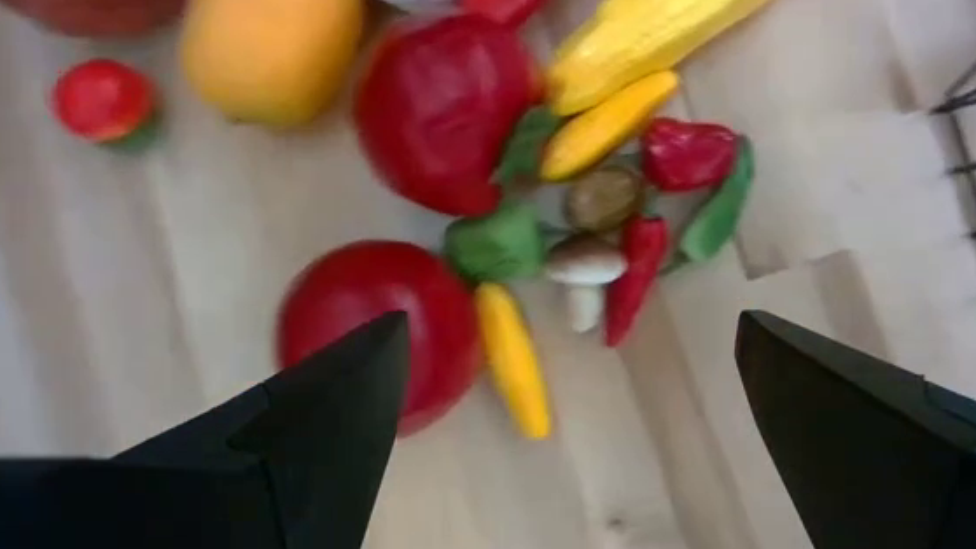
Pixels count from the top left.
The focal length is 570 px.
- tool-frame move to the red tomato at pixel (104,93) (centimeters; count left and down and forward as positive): 17.4, -3.4, 12.4
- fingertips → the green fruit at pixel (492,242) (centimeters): 9.8
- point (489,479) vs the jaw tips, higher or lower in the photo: lower
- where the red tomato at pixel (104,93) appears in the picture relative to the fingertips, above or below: above
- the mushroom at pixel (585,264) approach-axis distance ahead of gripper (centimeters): 9.1
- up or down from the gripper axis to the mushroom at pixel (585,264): down
